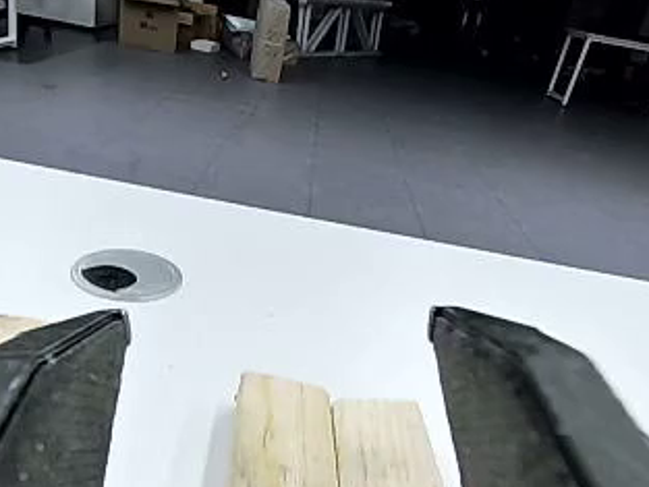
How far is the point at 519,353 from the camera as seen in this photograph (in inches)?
2.99

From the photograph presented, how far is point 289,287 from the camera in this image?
36.9 cm

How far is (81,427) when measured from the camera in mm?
78

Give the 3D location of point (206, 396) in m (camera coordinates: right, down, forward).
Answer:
(-0.051, 0.067, 0.267)

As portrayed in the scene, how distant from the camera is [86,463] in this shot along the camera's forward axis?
79mm

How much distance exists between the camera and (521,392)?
0.071 m

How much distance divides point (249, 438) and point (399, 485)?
0.054 meters

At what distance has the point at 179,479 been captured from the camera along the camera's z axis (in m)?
0.223

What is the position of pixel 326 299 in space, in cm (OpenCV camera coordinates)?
(0.1, 3.3, 36.5)

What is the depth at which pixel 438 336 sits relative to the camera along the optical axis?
0.324ft

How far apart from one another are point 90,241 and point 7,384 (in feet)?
1.063

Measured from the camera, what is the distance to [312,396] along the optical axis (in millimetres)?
244

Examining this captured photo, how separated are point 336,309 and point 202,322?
0.260 ft

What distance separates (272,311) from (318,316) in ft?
0.085

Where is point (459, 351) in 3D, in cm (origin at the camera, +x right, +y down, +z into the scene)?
(1.9, 1.5, 9.0)

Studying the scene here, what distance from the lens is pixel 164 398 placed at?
0.260m
